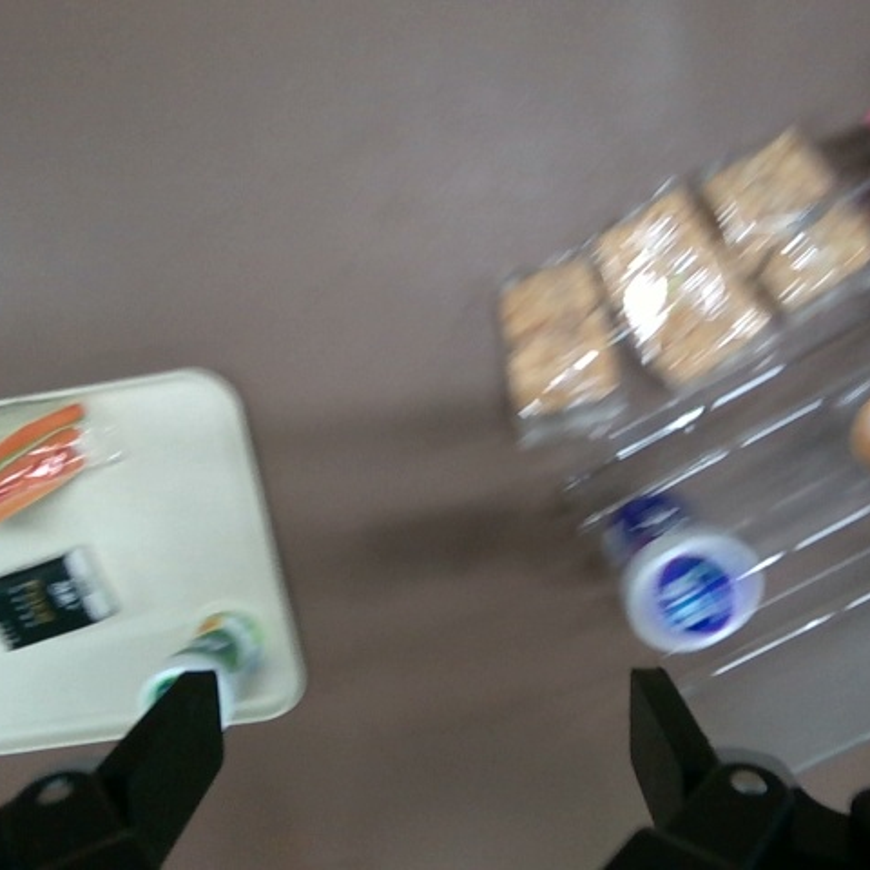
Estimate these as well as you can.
1. Looking at the image, does the small black packet sit to the right of the end effector? (yes/no)
no
2. How far must I push the gripper forward so the fingertips line up with the small black packet?
~0.316 m
3. Which way is the wrapped sandwich from the gripper, left or right?
left
4. Estimate how far from the lens the wrapped sandwich is.
~0.427 m
